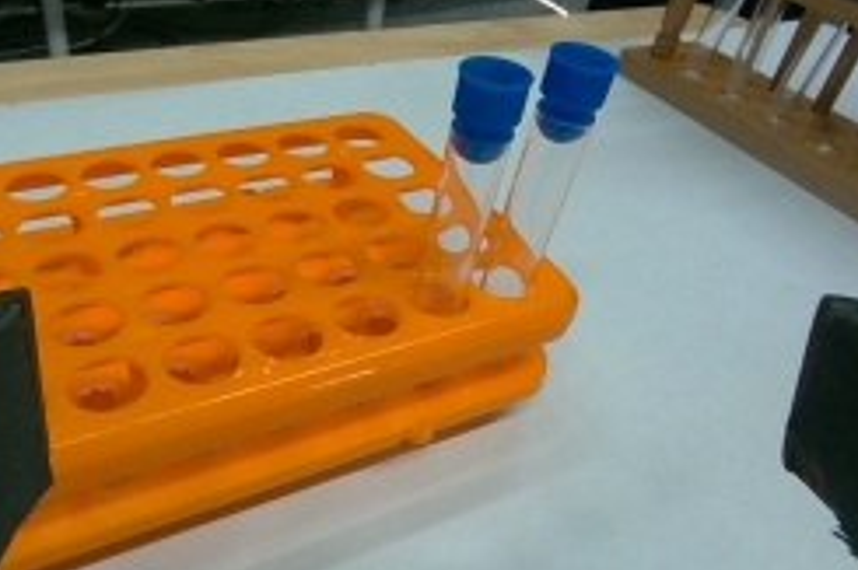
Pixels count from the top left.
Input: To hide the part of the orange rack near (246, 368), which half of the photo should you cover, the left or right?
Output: left
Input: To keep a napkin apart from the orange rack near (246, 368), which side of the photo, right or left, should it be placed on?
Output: right
